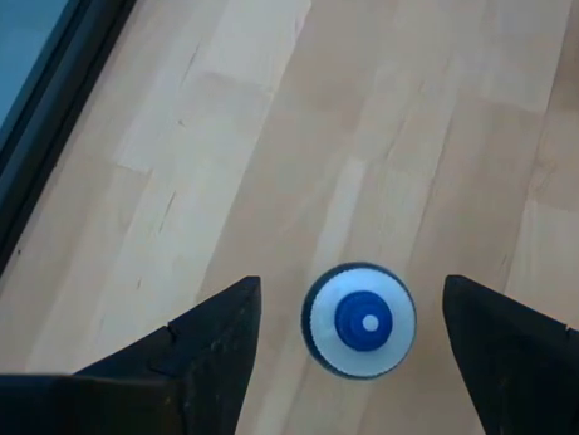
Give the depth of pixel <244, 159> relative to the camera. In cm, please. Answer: 20.8 cm
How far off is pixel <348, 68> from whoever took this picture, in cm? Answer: 21.3 cm
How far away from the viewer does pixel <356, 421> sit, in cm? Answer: 17.4 cm
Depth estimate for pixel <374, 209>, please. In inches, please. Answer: 7.7 in
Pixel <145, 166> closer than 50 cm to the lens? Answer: yep
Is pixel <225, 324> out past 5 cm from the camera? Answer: yep
